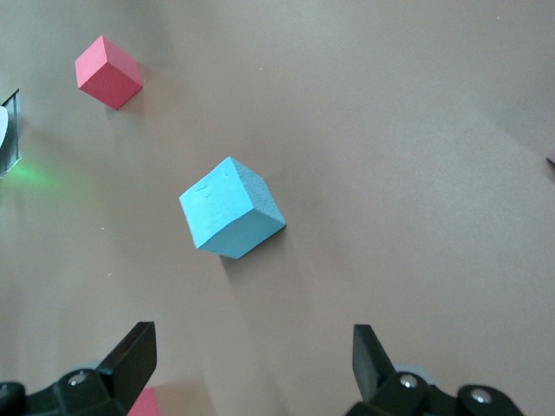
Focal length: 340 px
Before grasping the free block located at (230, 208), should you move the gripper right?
no
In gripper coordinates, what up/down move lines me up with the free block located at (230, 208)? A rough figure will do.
up: 5 cm
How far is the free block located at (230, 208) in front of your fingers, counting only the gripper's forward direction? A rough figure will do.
12 cm
